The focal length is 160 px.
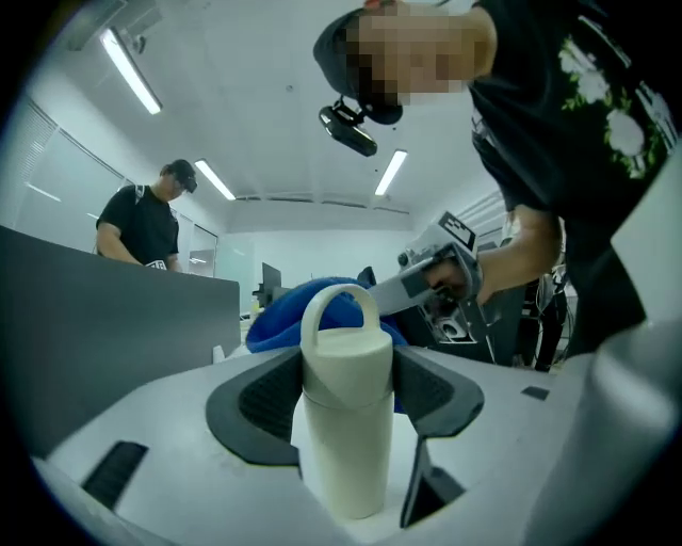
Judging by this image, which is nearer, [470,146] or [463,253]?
[463,253]

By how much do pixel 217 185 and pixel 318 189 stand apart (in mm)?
2050

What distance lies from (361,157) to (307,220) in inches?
76.43

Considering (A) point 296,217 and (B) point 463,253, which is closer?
(B) point 463,253

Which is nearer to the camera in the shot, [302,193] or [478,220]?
[478,220]

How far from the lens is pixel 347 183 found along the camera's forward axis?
3377mm

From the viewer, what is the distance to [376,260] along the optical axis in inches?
154.29

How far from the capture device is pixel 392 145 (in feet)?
7.451

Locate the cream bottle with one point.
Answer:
(344, 427)

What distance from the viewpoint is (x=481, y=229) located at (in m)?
2.238

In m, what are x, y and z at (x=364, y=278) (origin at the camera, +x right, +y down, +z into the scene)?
(0.186, 0.065, 1.387)

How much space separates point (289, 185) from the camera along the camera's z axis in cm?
335.0

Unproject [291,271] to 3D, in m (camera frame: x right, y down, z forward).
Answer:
(-1.185, 0.001, 3.555)

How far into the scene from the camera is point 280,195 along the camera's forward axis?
3.717m

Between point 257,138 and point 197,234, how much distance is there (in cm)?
210.3

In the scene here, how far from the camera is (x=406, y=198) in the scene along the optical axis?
12.637 ft

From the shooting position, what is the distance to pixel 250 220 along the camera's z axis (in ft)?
11.850

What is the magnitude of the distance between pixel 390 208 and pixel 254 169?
3511 millimetres
